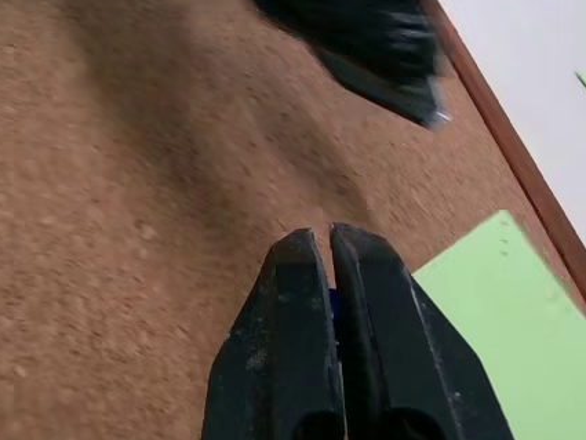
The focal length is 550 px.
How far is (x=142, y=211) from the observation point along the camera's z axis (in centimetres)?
15.3

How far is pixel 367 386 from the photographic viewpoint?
66 millimetres

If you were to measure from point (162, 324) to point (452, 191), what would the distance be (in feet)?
0.460

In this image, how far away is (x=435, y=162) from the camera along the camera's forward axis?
23.5cm

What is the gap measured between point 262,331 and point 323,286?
1.1cm

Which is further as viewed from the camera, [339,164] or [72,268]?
[339,164]

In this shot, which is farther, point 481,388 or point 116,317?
point 116,317

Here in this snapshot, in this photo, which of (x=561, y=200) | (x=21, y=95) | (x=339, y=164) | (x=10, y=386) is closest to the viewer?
(x=10, y=386)

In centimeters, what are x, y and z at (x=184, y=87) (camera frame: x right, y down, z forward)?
(-3.8, -4.6, 18.7)

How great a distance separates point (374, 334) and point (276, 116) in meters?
0.143

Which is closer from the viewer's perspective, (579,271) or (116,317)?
(116,317)

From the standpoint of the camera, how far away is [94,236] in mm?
142

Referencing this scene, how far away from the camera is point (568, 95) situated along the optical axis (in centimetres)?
38.3

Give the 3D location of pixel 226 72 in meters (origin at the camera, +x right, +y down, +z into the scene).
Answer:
(-0.025, -0.055, 0.202)

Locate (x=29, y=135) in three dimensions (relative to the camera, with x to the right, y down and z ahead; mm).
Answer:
(-74, -23, 148)

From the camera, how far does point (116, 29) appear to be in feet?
0.611

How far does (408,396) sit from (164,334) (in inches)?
3.46

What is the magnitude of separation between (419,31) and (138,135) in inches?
3.61

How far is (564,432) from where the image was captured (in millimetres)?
184

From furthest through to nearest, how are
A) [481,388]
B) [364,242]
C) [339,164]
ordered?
1. [339,164]
2. [364,242]
3. [481,388]

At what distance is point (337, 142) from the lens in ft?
0.690

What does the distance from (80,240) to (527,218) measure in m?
0.190

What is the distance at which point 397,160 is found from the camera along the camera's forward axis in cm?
22.2
